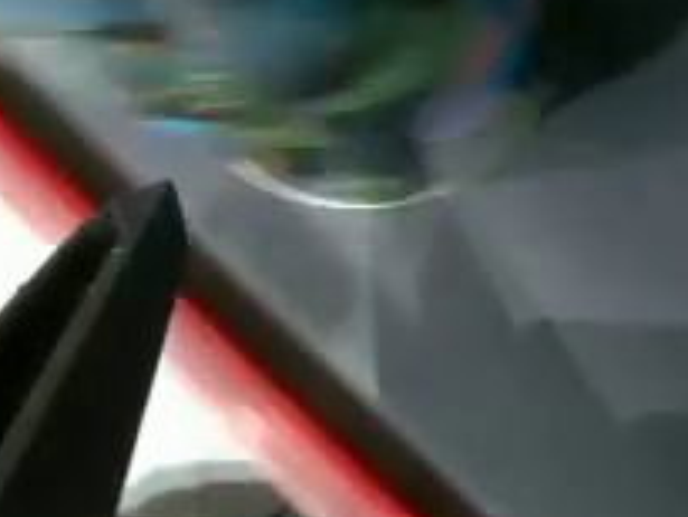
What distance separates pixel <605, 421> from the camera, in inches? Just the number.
7.0
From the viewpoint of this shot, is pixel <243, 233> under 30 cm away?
yes
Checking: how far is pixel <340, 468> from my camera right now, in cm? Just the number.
18.7
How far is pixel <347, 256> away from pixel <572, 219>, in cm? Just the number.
3.9
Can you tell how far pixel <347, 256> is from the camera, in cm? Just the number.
19.3
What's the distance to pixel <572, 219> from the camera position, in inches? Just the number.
7.2
